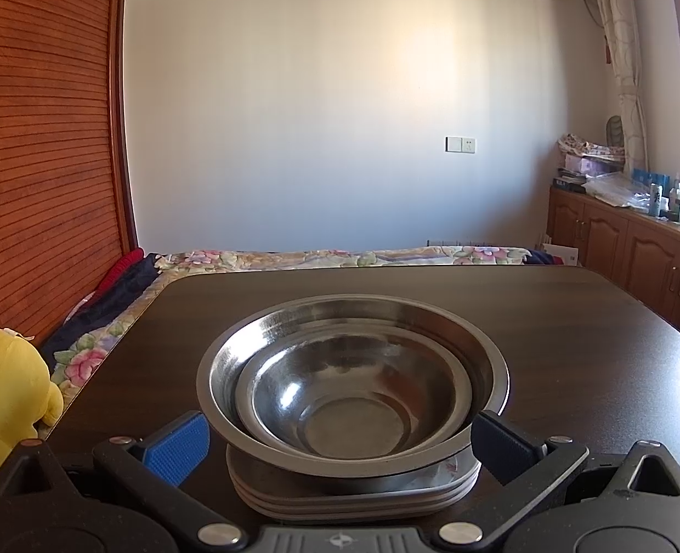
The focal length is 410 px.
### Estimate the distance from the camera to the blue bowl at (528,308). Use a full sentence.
I can't find the blue bowl in this picture.

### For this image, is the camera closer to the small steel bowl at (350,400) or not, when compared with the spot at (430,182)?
Yep.

